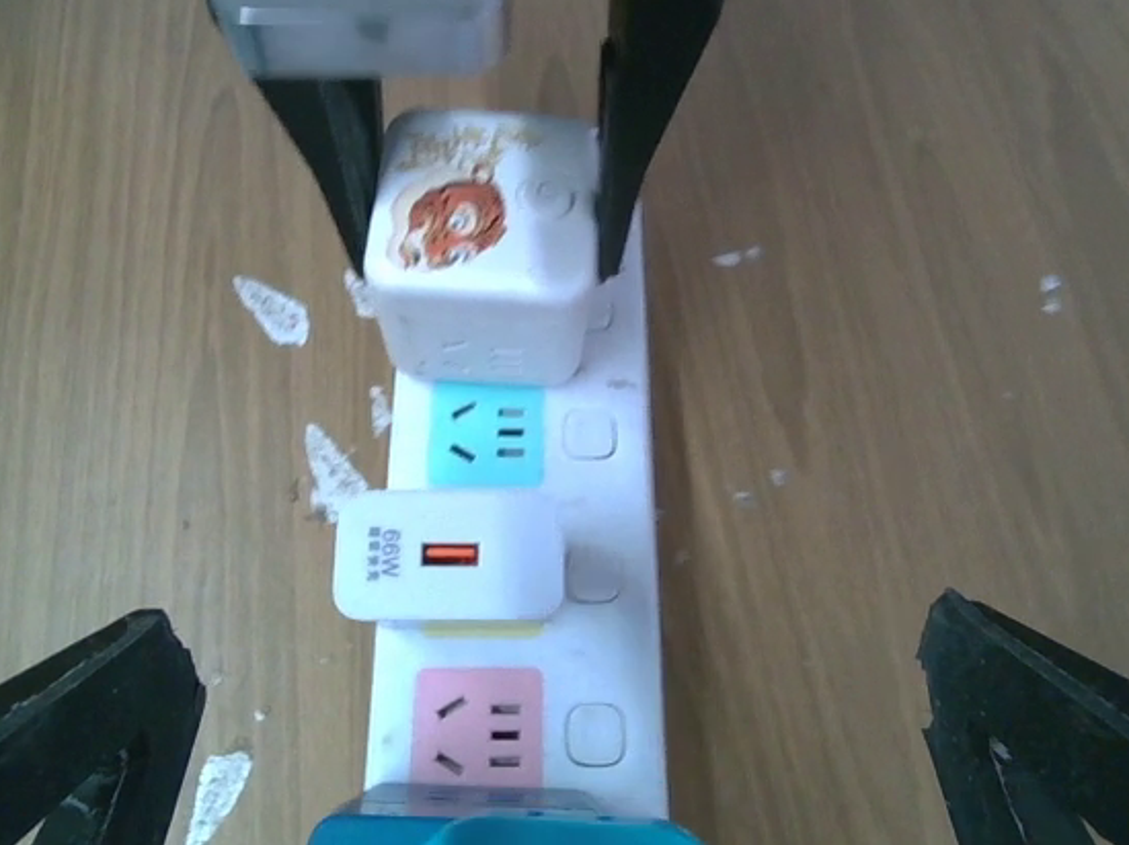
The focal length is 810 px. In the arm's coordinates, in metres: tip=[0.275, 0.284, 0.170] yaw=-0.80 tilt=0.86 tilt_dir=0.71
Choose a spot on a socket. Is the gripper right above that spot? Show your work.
Socket: at (477, 733)
Going straight down, the gripper lands at: (530, 687)
Gap right in the image ≈ -0.013 m
Gap up in the image ≈ -0.011 m
Image right, in the arm's axes = (cos(yaw), sin(yaw)) = (cos(-0.80), sin(-0.80)) = (0.697, -0.717)
Image up, in the arm's axes = (-sin(yaw), cos(yaw)) = (0.717, 0.697)
Move = gap right × image right + gap up × image up = -0.013 × (0.697, -0.717) + (-0.011) × (0.717, 0.697) = (-0.017, 0.002) m
New position = tip + move = (0.275, 0.284) + (-0.017, 0.002) = (0.258, 0.286) m
Length of the move = √((-0.017)² + 0.002²) = 0.017 m
Lined up (within 0.02 m)? 0.017 < 0.02, so yes
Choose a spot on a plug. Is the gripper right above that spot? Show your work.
Plug: at (421, 556)
Going straight down, the gripper lands at: (530, 687)
Gap right in the image ≈ -0.025 m
Gap up in the image ≈ 0.026 m
Image right, in the arm's axes = (cos(yaw), sin(yaw)) = (cos(-0.80), sin(-0.80)) = (0.697, -0.717)
Image up, in the arm's axes = (-sin(yaw), cos(yaw)) = (0.717, 0.697)
Move = gap right × image right + gap up × image up = -0.025 × (0.697, -0.717) + 0.026 × (0.717, 0.697) = (0.001, 0.036) m
New position = tip + move = (0.275, 0.284) + (0.001, 0.036) = (0.276, 0.320) m
Length of the move = √(0.001² + 0.036²) = 0.036 m
Lined up (within 0.02 m)? 0.036 ≥ 0.02, so no
